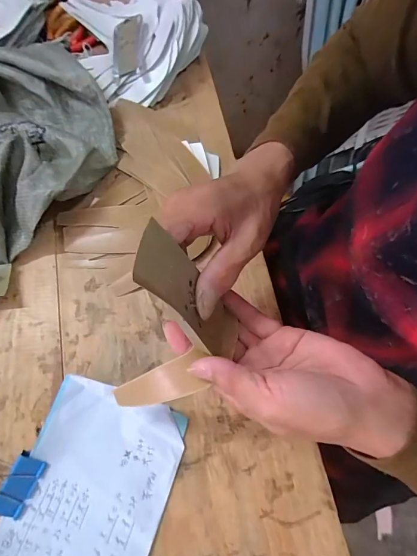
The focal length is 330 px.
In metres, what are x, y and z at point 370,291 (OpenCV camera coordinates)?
(0.110, 0.010, 0.236)

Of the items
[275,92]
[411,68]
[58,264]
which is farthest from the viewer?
[275,92]

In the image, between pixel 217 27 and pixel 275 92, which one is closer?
pixel 217 27

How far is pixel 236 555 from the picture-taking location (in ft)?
0.925

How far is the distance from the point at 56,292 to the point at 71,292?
0.057 feet

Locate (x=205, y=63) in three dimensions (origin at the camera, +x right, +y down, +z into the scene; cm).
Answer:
(-0.7, -31.6, 50.9)

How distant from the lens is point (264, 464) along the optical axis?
308 mm

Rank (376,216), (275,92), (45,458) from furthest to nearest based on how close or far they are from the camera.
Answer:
(275,92)
(45,458)
(376,216)

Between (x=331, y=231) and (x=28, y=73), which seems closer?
(x=331, y=231)

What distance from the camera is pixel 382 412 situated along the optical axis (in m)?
0.196

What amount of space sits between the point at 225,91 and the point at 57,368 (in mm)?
942

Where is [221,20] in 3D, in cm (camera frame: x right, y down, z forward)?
(2.8, -60.7, 81.8)

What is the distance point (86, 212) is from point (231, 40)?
0.738 metres

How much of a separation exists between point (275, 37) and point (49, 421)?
1.032 metres

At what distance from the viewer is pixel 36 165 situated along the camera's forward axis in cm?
35.9

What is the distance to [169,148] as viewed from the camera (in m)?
0.429

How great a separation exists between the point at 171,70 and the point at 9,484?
0.503m

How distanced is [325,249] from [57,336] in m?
0.291

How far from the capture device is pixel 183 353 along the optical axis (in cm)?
24.1

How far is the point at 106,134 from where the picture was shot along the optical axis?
44.1cm

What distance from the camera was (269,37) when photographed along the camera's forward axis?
910 millimetres

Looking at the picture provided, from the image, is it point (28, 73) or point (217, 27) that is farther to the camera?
point (217, 27)

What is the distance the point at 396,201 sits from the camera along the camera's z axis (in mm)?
212
